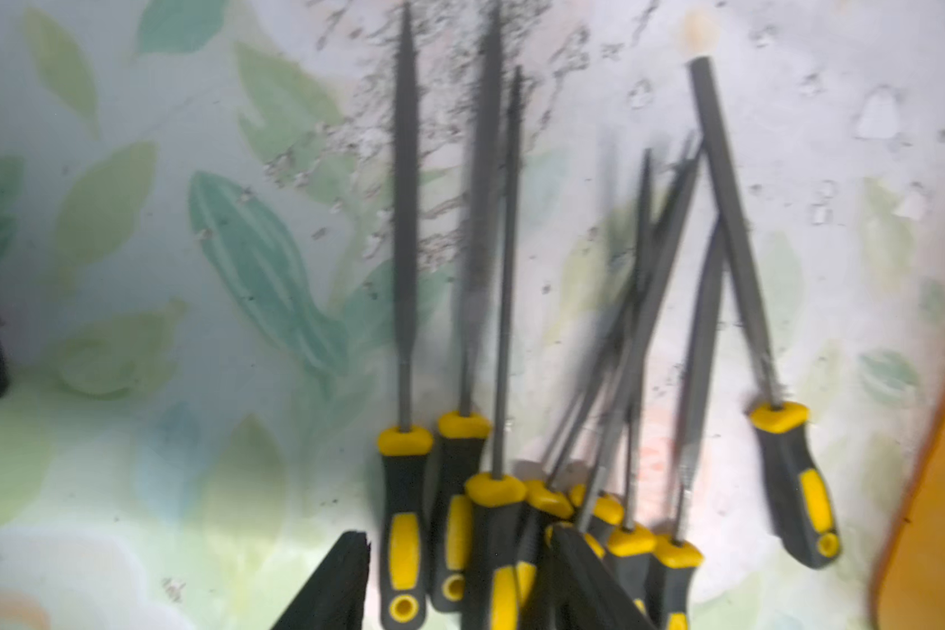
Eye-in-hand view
### Need to know how long the black-and-yellow rubber handle @ x=800, y=506 is before moving on. Roughly is fine. Don't use digits.
Fifty-seven millimetres.

### Along the viewing direction, how far away is the black-and-yellow rubber handle @ x=800, y=506? Roughly is fine. Don't use digits.
One hundred thirty-three millimetres.

